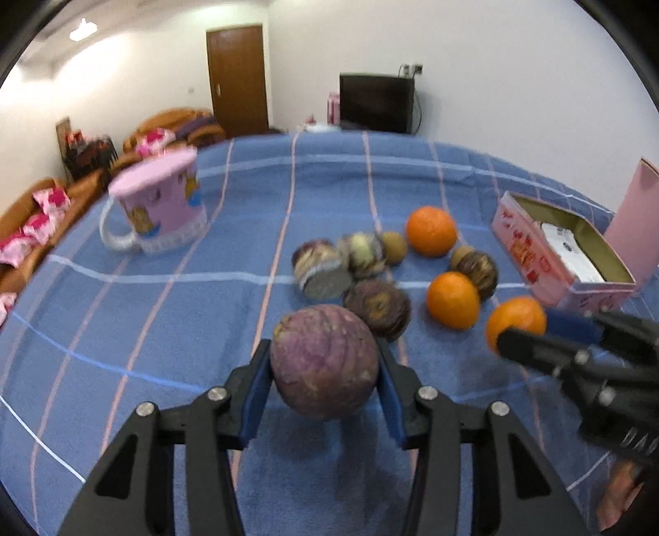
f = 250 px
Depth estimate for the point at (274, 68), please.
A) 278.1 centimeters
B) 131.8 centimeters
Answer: A
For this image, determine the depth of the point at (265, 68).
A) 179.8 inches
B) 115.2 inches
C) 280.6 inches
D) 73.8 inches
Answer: B
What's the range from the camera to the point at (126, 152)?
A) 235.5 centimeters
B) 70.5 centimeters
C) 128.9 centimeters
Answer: A
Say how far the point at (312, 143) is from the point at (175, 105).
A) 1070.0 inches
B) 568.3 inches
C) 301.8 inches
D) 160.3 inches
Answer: D
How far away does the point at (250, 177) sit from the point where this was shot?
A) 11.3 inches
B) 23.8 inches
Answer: A
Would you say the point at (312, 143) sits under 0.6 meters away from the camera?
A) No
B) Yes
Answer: B
